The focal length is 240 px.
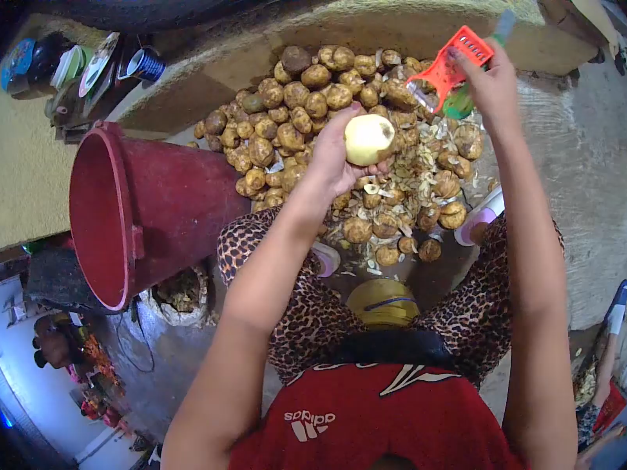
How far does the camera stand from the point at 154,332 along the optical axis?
1.134 metres

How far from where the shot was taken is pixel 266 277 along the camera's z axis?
0.291 meters

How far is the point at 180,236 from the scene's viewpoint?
1.680 ft

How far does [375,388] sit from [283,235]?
0.672 feet

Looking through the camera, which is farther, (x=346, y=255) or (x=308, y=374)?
(x=346, y=255)

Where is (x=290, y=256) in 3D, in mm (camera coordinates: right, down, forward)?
(-28, 26, 296)

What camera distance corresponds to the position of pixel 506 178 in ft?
0.636

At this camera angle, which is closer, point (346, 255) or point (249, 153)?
point (249, 153)

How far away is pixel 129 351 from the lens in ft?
4.228

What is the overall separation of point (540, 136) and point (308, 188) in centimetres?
76.7

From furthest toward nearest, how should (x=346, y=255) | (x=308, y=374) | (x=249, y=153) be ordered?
(x=346, y=255) → (x=249, y=153) → (x=308, y=374)

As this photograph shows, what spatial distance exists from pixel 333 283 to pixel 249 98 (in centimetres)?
64.3

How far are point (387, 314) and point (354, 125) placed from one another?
403mm

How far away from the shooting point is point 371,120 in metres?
0.249

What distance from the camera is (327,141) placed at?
261 mm

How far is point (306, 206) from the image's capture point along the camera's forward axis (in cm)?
27.8

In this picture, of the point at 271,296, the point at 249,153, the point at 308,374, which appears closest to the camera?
the point at 308,374

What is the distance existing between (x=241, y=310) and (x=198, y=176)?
16.33 inches

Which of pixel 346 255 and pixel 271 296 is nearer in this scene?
pixel 271 296

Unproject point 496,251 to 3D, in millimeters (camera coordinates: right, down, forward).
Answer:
(274, 26, 288)

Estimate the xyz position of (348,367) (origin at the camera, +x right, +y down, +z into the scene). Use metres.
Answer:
(0.040, 0.161, 0.259)

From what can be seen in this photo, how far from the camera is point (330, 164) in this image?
0.884 ft

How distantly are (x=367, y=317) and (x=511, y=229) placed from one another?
1.171 ft
